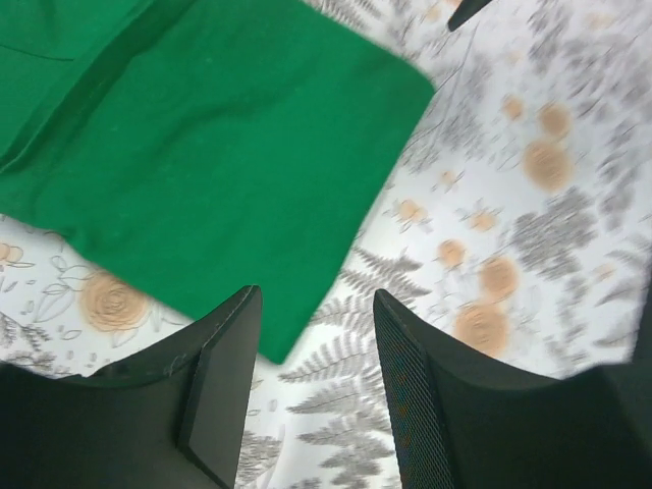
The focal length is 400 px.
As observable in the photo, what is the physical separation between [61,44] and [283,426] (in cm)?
28.0

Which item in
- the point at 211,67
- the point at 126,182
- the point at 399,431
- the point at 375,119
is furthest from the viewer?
the point at 375,119

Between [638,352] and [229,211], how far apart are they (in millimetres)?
312

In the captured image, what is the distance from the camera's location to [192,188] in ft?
0.79

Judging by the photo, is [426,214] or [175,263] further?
[426,214]

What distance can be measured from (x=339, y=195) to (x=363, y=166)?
0.093ft

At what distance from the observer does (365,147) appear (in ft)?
0.91

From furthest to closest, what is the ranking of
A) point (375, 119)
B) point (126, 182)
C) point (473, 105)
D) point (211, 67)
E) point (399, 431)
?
1. point (473, 105)
2. point (375, 119)
3. point (211, 67)
4. point (126, 182)
5. point (399, 431)

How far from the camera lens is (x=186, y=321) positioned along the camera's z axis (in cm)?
24.2

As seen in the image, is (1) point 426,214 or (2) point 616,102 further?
(2) point 616,102

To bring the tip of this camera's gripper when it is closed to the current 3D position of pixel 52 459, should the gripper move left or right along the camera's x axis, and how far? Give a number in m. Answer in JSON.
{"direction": "left", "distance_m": 0.026}

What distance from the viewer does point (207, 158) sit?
0.25 meters

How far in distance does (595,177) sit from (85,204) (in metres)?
0.37

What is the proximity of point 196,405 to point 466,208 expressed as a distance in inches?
10.29

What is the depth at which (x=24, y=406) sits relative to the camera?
0.04 m

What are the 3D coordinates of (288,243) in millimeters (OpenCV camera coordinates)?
(-18, -3, 251)

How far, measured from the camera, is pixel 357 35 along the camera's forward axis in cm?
29.9

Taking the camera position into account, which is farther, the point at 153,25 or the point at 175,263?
the point at 153,25

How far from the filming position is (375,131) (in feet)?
0.92

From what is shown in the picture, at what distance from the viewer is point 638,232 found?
1.036ft

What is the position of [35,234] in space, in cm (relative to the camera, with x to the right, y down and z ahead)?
(-16.9, -0.8, 23.6)

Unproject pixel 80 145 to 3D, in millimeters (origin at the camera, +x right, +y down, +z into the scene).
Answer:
(-144, -63, 241)

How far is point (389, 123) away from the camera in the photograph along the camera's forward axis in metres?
0.29

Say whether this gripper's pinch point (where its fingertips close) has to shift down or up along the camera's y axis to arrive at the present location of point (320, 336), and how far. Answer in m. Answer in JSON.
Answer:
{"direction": "down", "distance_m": 0.038}

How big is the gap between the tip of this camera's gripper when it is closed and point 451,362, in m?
0.07

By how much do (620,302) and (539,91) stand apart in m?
0.18

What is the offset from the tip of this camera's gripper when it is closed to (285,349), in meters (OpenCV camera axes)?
(-0.018, 0.045, 0.097)
